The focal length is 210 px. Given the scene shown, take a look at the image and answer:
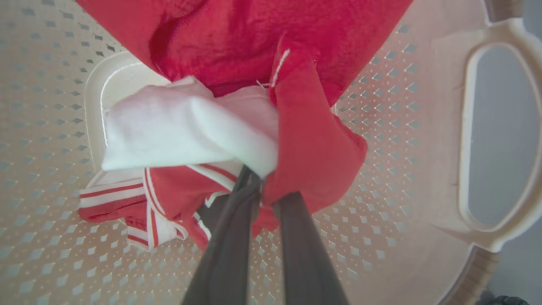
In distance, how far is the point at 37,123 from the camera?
0.145 meters

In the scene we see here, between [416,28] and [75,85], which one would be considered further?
[75,85]

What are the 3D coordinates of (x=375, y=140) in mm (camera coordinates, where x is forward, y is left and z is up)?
(192, -97, 5)

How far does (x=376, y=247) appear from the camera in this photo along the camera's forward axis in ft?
0.551

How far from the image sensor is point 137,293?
165 mm

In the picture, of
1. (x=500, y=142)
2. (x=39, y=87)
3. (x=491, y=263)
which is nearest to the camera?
(x=491, y=263)

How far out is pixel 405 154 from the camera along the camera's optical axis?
162 mm

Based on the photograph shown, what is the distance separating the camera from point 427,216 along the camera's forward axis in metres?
0.142

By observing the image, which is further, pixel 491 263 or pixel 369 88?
pixel 369 88

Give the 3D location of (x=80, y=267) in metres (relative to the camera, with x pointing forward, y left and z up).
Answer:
(0.157, 0.149, -0.095)

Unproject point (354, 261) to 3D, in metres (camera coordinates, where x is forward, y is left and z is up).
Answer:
(0.169, -0.069, -0.094)

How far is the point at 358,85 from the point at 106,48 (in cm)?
23.3

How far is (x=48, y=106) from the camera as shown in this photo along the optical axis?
5.97 inches

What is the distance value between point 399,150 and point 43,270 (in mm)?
278

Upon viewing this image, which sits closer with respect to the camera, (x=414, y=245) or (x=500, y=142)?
(x=414, y=245)

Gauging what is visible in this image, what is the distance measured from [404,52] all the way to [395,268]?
156 millimetres

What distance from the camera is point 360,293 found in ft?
0.478

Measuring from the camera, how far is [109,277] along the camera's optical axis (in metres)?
0.165

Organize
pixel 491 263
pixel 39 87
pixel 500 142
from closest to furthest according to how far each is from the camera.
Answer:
pixel 491 263 → pixel 39 87 → pixel 500 142

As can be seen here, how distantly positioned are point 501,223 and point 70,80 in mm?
314

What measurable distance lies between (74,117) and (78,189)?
0.063m

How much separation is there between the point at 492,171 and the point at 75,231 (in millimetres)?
522

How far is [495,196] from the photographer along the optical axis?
12.34 inches
